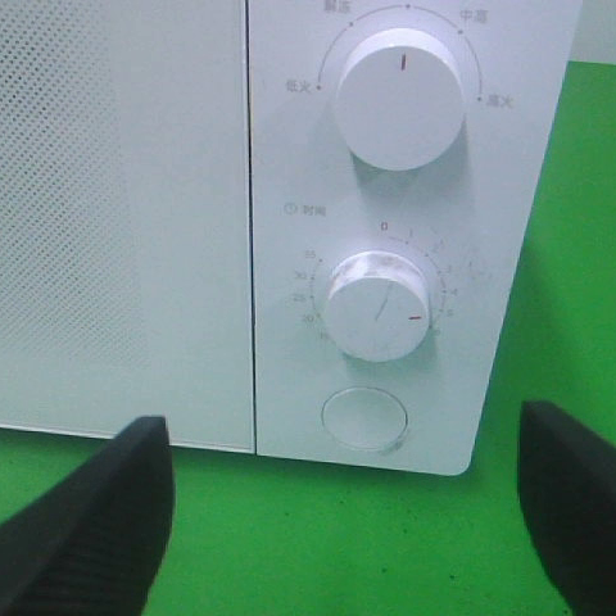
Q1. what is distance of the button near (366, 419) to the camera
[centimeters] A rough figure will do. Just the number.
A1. 27

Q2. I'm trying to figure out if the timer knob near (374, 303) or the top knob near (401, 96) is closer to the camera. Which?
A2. top knob

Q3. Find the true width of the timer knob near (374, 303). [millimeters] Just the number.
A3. 35

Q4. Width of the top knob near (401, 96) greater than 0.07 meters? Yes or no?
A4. no

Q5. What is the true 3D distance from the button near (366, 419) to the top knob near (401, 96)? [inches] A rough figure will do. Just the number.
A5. 6

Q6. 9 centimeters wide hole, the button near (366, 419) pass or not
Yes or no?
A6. yes

